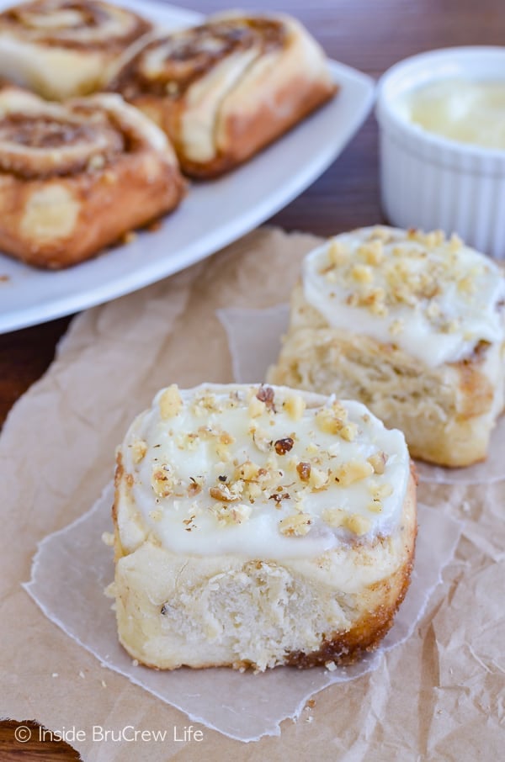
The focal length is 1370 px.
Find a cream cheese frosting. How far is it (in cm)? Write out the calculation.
Location: (260, 473)
Endpoints: (124, 468), (409, 475)
Size in pixels = √((409 - 124)² + (475 - 468)²) = 285 px
Actual size ≈ 6.9 cm
Depth = focal length × actual size / size in pixels = 1370 × 6.9 / 285 = 33.2 cm
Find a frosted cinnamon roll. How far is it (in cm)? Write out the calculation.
Location: (259, 528)
Endpoints: (115, 556), (413, 500)
Size in pixels = √((413 - 115)² + (556 - 500)²) = 303 px
Actual size ≈ 7.2 cm
Depth = focal length × actual size / size in pixels = 1370 × 7.2 / 303 = 32.6 cm
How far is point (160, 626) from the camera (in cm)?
32.6
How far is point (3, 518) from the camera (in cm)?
36.2
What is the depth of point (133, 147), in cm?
44.2
